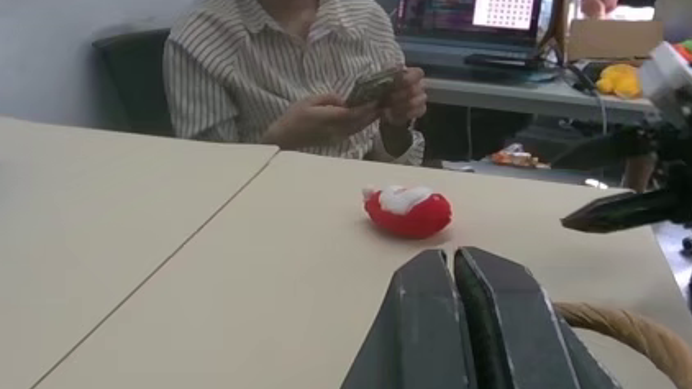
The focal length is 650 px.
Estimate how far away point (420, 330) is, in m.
0.071
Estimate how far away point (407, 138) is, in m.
1.090
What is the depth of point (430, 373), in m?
0.066
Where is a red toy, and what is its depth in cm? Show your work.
Position in the image: (415, 214)
Edge pixels: (368, 213), (451, 213)
Size in the image = 451 - 368 = 83 px
Physical size ≈ 7.7 cm
Depth = focal length · physical size / size in the image = 650 · 7.7 / 83 = 60.3 cm
